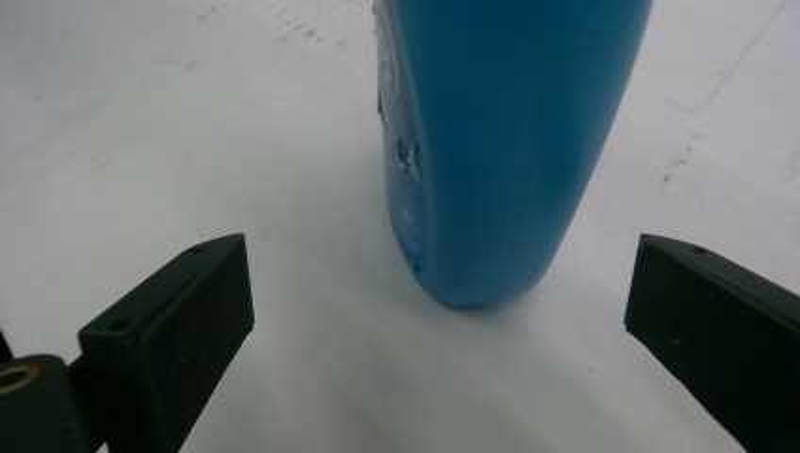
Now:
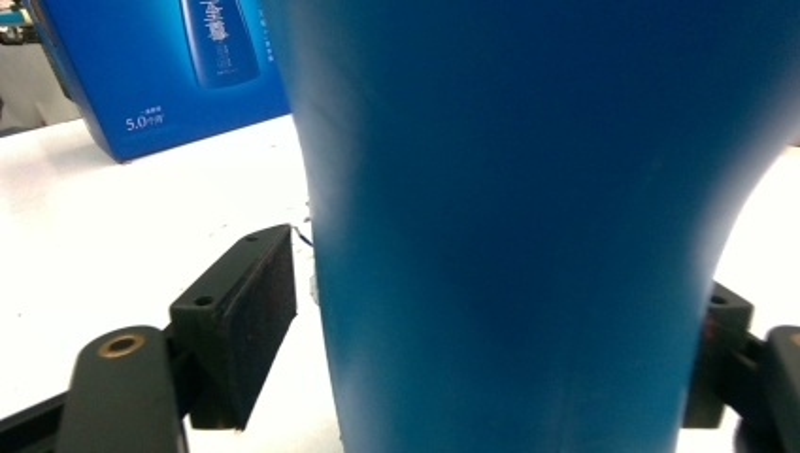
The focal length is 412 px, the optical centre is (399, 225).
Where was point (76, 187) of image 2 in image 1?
out of view
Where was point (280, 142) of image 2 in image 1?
out of view
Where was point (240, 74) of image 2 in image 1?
out of view
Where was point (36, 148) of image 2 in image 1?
out of view
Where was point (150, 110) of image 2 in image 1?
out of view
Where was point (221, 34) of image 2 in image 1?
out of view
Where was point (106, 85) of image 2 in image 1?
out of view
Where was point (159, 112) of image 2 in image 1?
out of view
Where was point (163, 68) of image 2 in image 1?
out of view
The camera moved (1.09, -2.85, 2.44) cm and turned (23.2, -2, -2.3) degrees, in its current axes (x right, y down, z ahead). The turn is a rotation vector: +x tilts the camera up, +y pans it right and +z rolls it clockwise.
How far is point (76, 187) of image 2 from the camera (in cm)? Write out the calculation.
In image 1: out of view, so can't triangulate
Estimated depth: about 34.1 cm
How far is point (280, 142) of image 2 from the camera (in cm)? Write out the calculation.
In image 1: out of view, so can't triangulate
Estimated depth: about 40.3 cm
